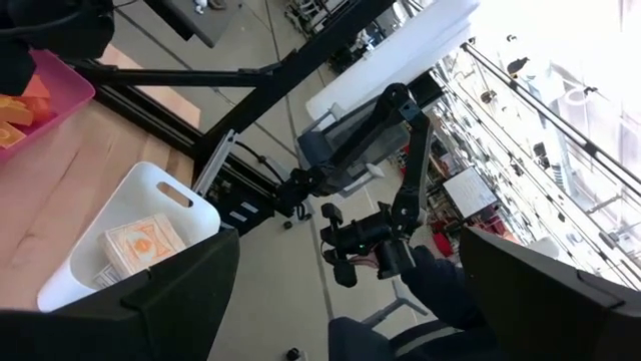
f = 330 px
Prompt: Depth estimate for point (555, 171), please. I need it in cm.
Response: 412.4 cm

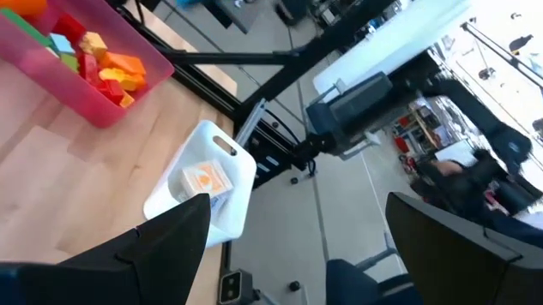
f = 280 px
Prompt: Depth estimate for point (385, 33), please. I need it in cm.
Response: 336.2 cm

